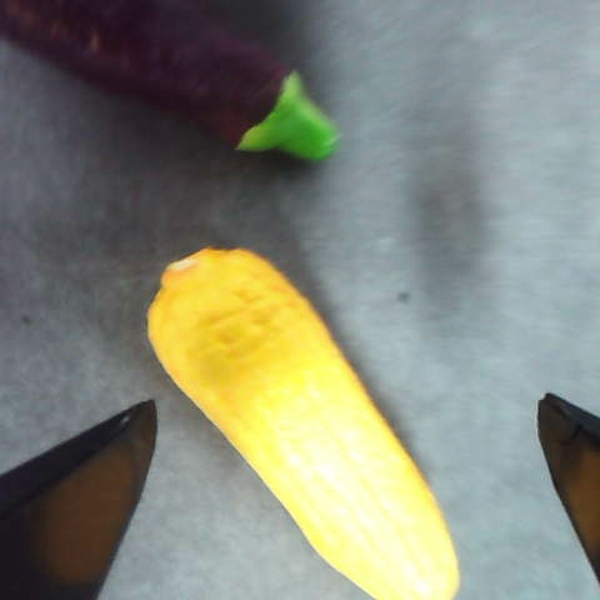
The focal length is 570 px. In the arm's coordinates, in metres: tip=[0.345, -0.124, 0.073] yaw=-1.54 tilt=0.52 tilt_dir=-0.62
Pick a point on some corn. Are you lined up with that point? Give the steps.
Corn: pixel (298, 426)
Going straight down, the gripper lands at: (320, 403)
Error right in the image ≈ -0.006 m
Error up in the image ≈ -0.006 m
Image right, in the arm's axes = (cos(yaw), sin(yaw)) = (cos(-1.54), sin(-1.54)) = (0.031, -1.000)
Image up, in the arm's axes = (-sin(yaw), cos(yaw)) = (1.000, 0.031)
Move = error right * image right + error up * image up = -0.006 * (0.031, -1.000) + (-0.006) * (1.000, 0.031) = (-0.006, 0.006) m
New position = tip + move = (0.345, -0.124) + (-0.006, 0.006) = (0.339, -0.118) m
Distance to move = sqrt((-0.006)^2 + 0.006^2) = 0.008 m
Lined up (within 0.02 m)? 0.008 < 0.02, so yes
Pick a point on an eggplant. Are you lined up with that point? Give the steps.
Eggplant: pixel (139, 55)
Going straight down, the gripper lands at: (320, 403)
Error right in the image ≈ -0.047 m
Error up in the image ≈ 0.094 m
Image right, in the arm's axes = (cos(yaw), sin(yaw)) = (cos(-1.54), sin(-1.54)) = (0.031, -1.000)
Image up, in the arm's axes = (-sin(yaw), cos(yaw)) = (1.000, 0.031)
Move = error right * image right + error up * image up = -0.047 * (0.031, -1.000) + 0.094 * (1.000, 0.031) = (0.093, 0.050) m
New position = tip + move = (0.345, -0.124) + (0.093, 0.050) = (0.438, -0.074) m
Distance to move = sqrt(0.093^2 + 0.050^2) = 0.106 m
Lined up (within 0.02 m)? 0.106 >= 0.02, so no
